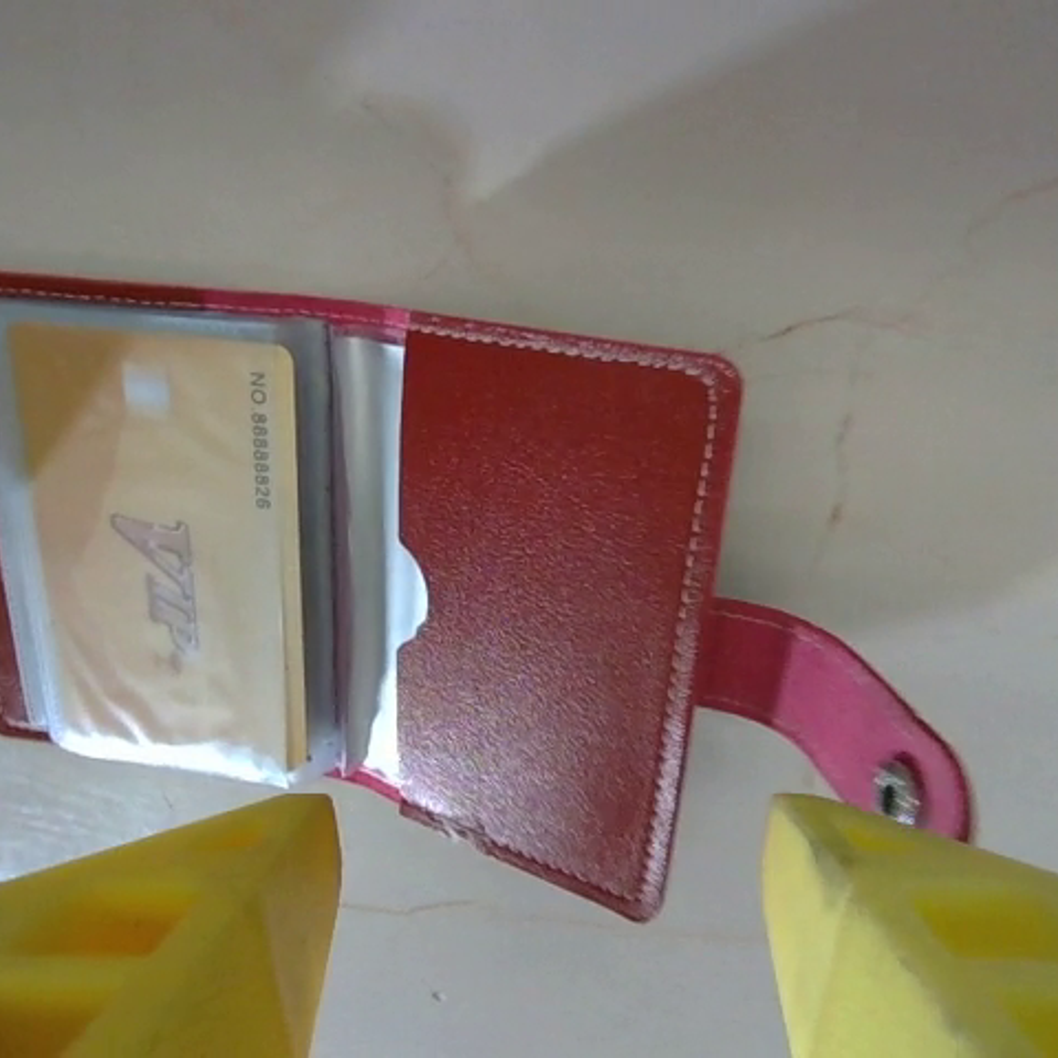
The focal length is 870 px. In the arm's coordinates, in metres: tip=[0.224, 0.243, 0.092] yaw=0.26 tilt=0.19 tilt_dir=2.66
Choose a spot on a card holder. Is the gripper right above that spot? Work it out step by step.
Card holder: at (567, 461)
Going straight down, the gripper lands at: (599, 609)
Gap right in the picture ≈ -0.006 m
Gap up in the picture ≈ 0.025 m
Picture right, in the arm's axes = (cos(yaw), sin(yaw)) = (cos(0.26), sin(0.26)) = (0.966, 0.257)
Picture up, in the arm's axes = (-sin(yaw), cos(yaw)) = (-0.257, 0.966)
Move = gap right × picture right + gap up × picture up = -0.006 × (0.966, 0.257) + 0.025 × (-0.257, 0.966) = (-0.012, 0.023) m
Goal = tip + move = (0.224, 0.243) + (-0.012, 0.023) = (0.212, 0.266) m
Length of the move = √((-0.012)² + 0.023²) = 0.026 m
Lined up (within 0.02 m)? 0.026 ≥ 0.02, so no
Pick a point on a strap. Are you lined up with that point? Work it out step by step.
Strap: at (776, 671)
Going straight down, the gripper lands at: (599, 609)
Gap right in the picture ≈ 0.031 m
Gap up in the picture ≈ -0.010 m
Picture right, in the arm's axes = (cos(yaw), sin(yaw)) = (cos(0.26), sin(0.26)) = (0.966, 0.257)
Picture up, in the arm's axes = (-sin(yaw), cos(yaw)) = (-0.257, 0.966)
Move = gap right × picture right + gap up × picture up = 0.031 × (0.966, 0.257) + (-0.010) × (-0.257, 0.966) = (0.033, -0.002) m
Goal = tip + move = (0.224, 0.243) + (0.033, -0.002) = (0.257, 0.241) m
Length of the move = √(0.033² + (-0.002)²) = 0.033 m
Lined up (within 0.02 m)? 0.033 ≥ 0.02, so no
